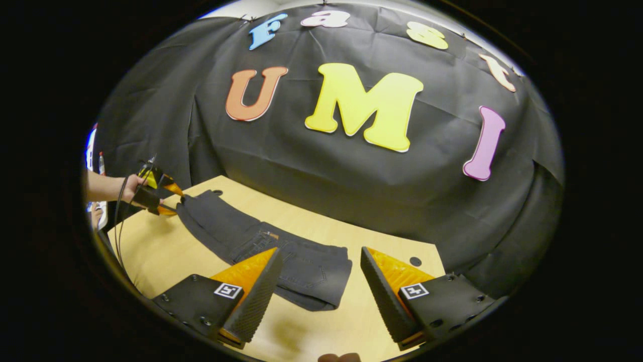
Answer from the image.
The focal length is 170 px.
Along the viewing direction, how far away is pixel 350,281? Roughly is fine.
Estimated at 14 inches.
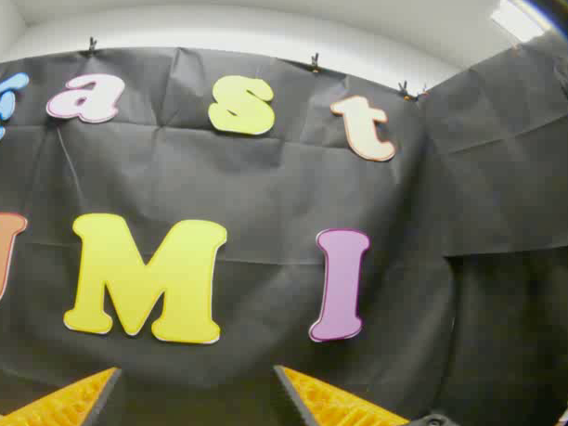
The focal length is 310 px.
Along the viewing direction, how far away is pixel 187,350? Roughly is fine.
Estimated at 21 inches.
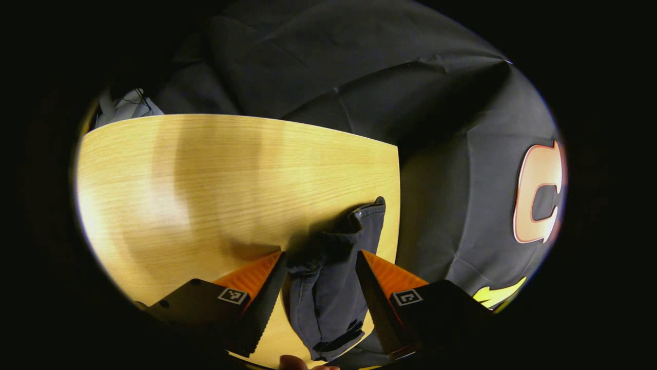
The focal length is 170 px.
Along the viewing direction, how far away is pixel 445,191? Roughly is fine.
Estimated at 12 inches.
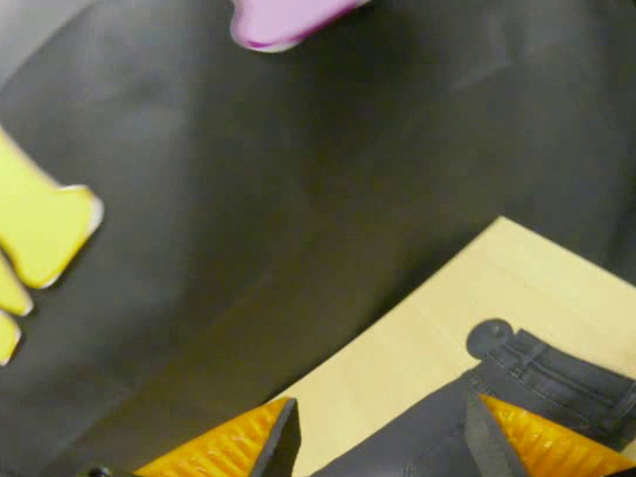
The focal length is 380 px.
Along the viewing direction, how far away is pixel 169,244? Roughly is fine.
Estimated at 14 inches.
